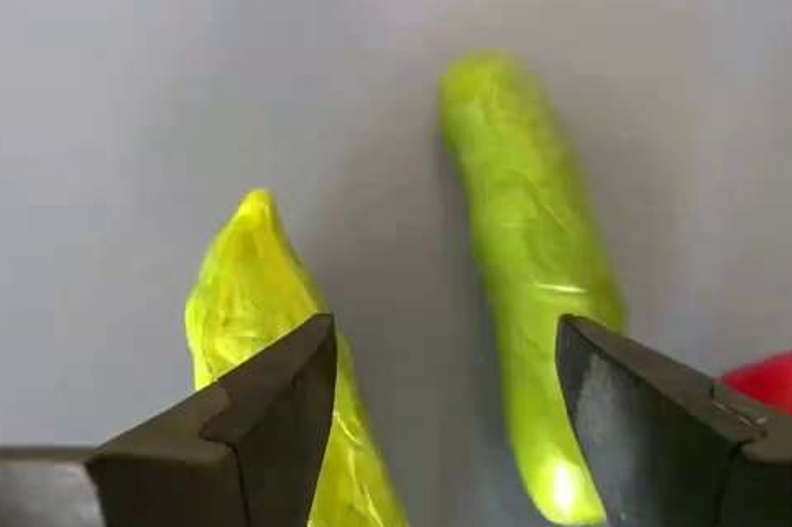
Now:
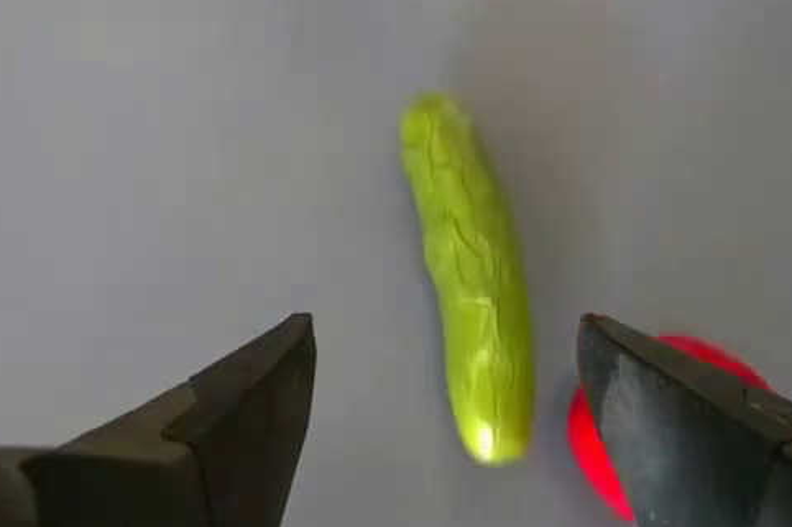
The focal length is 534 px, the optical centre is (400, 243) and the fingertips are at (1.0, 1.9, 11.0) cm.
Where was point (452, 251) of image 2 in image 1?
[521, 223]
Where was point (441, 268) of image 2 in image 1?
[503, 246]
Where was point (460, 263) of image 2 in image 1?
[534, 238]
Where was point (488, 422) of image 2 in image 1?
[573, 465]
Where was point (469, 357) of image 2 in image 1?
[545, 363]
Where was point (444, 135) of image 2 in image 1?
[507, 85]
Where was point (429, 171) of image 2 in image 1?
[488, 126]
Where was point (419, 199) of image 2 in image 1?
[470, 166]
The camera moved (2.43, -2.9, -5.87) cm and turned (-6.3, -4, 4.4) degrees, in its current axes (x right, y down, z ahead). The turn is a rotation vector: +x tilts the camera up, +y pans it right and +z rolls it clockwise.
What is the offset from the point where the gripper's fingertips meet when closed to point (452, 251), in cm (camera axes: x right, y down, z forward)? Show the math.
In image 1: (521, 223)
Lens distortion: small
Corrected for the turn = (521, 223) rotated by (6.3, 4, -4.4) degrees = (558, 152)
Parallax in x = 558 - 452 = 106 px
Pixels from centre = 558 - 400 = 158 px
Depth = (focal length * move right - pixels from centre * move ahead) / parallax = (534 * 2.43 - 158 * (-5.87)) / 106 = (1297.62 - (-927.46)) / 106 = 2225.08 / 106 = 21.0 cm
Right of the camera = (x - centre x) * depth / focal length = (452 - 400) * 21.0 / 534 = 2.0 cm
Down from the camera = (y - centre y) * depth / focal length = (251 - 243) * 21.0 / 534 = 0.3 cm
Offset = (right, down, depth) - fingertips = (2.0, 0.3, 21.0) - (1.0, 1.9, 11.0) = (1.0, -1.6, 10.0) cm
If I closed now, would that point be between the fingertips? no
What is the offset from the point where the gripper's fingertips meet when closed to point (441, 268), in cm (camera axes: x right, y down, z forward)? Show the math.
In image 1: (503, 246)
Lens distortion: small
Corrected for the turn = (503, 246) rotated by (6.3, 4, -4.4) degrees = (541, 177)
Parallax in x = 541 - 441 = 100 px
Pixels from centre = 541 - 400 = 141 px
Depth = (focal length * move right - pixels from centre * move ahead) / parallax = (534 * 2.43 - 141 * (-5.87)) / 100 = (1297.62 - (-827.67)) / 100 = 2125.29 / 100 = 21.3 cm
Right of the camera = (x - centre x) * depth / focal length = (441 - 400) * 21.3 / 534 = 1.6 cm
Down from the camera = (y - centre y) * depth / focal length = (268 - 243) * 21.3 / 534 = 1.0 cm
Offset = (right, down, depth) - fingertips = (1.6, 1.0, 21.3) - (1.0, 1.9, 11.0) = (0.6, -0.9, 10.3) cm
If I closed now, would that point be between the fingertips? no
